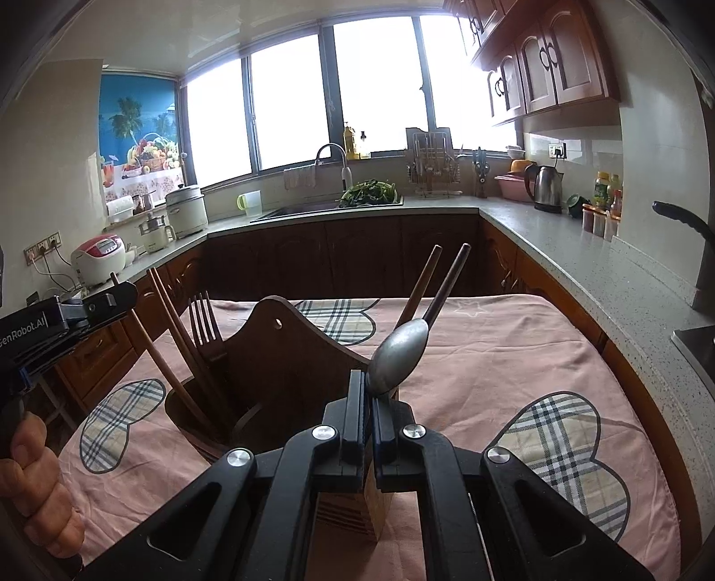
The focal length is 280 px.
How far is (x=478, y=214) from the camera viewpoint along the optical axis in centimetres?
109.6

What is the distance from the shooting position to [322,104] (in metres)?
1.57

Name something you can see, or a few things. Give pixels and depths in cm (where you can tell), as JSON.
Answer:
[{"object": "holder", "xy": [286, 357], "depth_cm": 16.3}, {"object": "grey counter", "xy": [558, 241], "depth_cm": 61.3}, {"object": "metal spoon", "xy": [397, 352], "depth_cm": 10.6}, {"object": "fork", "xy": [203, 317]}, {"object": "pink cloth", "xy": [513, 357], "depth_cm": 33.5}, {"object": "kettle", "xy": [547, 185], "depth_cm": 97.9}]

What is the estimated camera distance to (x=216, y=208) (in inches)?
72.90

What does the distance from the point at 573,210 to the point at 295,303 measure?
1194mm

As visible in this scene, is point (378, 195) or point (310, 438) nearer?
point (310, 438)

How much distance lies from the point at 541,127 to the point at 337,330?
5.471 feet

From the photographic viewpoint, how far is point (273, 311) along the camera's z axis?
0.16m

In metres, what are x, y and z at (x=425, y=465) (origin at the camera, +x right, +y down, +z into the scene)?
(0.017, 0.043, 0.065)

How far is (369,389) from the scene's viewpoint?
0.11m

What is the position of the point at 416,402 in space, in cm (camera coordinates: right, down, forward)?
(6.1, 11.0, 29.9)

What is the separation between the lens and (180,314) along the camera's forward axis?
116.4cm

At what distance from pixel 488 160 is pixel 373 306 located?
1.40 metres

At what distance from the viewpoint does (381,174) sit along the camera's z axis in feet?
5.15

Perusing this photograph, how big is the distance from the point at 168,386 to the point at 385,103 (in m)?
1.99

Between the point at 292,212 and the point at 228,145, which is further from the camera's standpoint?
the point at 228,145

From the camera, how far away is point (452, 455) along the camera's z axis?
0.219ft

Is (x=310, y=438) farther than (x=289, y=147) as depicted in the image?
No
